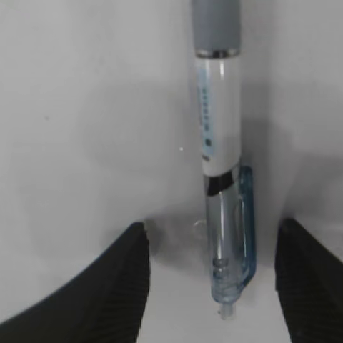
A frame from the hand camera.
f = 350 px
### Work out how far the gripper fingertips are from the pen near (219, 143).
1.5 inches

